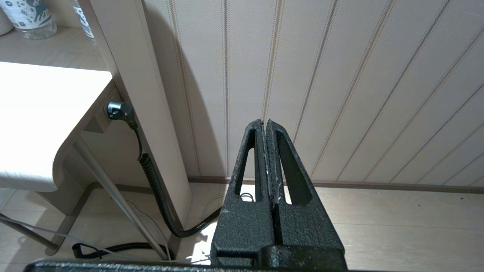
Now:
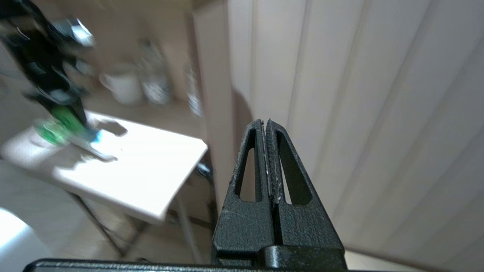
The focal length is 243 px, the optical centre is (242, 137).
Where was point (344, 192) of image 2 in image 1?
[296, 117]
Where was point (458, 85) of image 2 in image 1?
out of view
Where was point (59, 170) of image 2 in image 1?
out of view
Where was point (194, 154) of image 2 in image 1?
[96, 87]
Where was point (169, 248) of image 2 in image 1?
[115, 225]
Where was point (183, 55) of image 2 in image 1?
out of view
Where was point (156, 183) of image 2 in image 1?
[36, 132]
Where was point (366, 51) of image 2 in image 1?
out of view
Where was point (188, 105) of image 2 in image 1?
[80, 31]
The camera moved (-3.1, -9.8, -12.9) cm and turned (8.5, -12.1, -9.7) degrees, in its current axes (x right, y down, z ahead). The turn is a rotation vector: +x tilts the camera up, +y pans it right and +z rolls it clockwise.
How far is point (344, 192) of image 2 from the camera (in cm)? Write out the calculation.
Match in image 1: (296, 117)
Lens distortion: small
Corrected for the turn = (296, 117) rotated by (-8.5, 12.1, 9.7) degrees = (353, 168)
Shift in y = 168 - 192 = -24 px
Pixels from centre = 168 - 137 = 31 px
Depth = (focal length · move down - pixels from centre · move ahead) / shift = (243 · (-9.8) - 31 · (-12.9)) / (-24) = (-2381.4 - (-399.9)) / (-24) = -1981.5 / (-24) = 82.6 cm
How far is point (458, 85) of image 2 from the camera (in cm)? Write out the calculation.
Match in image 1: out of view, so can't triangulate
Depth by eye ≈ 50.1 cm
